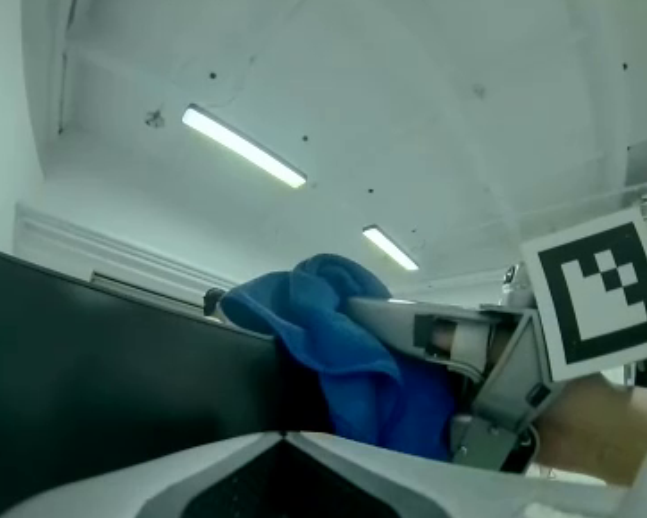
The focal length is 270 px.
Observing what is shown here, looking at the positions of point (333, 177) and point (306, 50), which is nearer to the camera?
point (306, 50)

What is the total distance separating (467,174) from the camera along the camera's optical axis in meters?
2.851

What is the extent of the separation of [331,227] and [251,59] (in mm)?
2363

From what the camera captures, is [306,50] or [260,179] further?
[260,179]

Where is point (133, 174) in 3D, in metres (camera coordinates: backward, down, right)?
(-2.621, -1.056, -2.136)

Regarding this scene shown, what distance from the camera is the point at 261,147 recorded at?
218.7 cm

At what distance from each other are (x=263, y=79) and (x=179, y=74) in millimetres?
776

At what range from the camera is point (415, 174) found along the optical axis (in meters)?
3.014

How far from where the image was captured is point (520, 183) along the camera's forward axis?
269.1 centimetres

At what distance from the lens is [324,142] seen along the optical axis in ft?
9.121

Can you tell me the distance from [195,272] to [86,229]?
1.218 meters

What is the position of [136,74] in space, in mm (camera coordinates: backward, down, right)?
(-1789, -1663, -1505)

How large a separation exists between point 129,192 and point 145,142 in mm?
606

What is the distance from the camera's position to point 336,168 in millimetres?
3071

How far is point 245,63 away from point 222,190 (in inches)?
62.94

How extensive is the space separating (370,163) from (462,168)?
3.220ft

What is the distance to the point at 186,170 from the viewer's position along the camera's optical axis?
2.968 metres

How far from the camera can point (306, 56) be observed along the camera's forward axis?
201.2 centimetres

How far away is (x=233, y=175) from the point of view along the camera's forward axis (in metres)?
3.080

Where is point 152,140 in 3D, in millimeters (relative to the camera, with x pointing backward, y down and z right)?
(-2578, -1401, -1841)

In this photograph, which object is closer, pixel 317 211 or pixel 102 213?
pixel 102 213
